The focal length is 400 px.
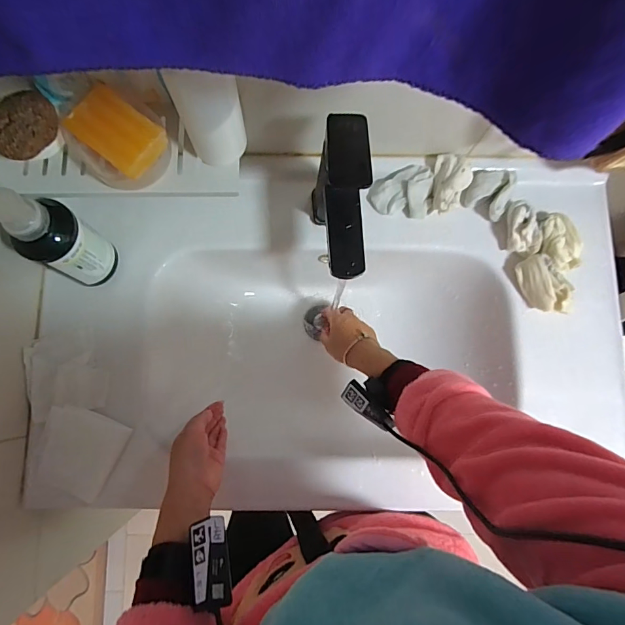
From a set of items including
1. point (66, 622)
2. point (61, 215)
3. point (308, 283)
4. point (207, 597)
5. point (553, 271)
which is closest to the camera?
point (207, 597)

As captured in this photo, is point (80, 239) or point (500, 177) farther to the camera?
point (500, 177)

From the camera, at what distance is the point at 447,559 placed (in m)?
0.286

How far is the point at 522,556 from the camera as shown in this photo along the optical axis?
0.905 ft

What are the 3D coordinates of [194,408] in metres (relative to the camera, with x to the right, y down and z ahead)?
(-0.166, 0.135, 0.550)

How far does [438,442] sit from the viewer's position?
0.403 metres

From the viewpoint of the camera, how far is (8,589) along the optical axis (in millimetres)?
452

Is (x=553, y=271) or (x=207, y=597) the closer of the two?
(x=207, y=597)

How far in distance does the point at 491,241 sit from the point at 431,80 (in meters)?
0.408

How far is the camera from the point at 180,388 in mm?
549

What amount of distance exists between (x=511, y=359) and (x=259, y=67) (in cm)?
50.8

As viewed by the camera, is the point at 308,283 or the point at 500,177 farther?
the point at 308,283

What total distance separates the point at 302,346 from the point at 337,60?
1.651 ft

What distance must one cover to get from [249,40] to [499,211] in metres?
0.466

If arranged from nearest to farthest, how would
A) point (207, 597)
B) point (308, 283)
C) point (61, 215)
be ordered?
point (207, 597) → point (61, 215) → point (308, 283)

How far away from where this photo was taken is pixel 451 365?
2.136 feet

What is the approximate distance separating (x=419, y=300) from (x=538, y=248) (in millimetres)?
182

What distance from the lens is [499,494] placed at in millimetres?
314

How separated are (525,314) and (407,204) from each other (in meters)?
0.226

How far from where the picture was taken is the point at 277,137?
54.8 centimetres

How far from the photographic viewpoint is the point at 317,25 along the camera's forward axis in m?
0.198

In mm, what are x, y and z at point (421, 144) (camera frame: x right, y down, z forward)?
(153, -237, 583)

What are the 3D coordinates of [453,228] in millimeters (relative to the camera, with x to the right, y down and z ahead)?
(201, -120, 592)
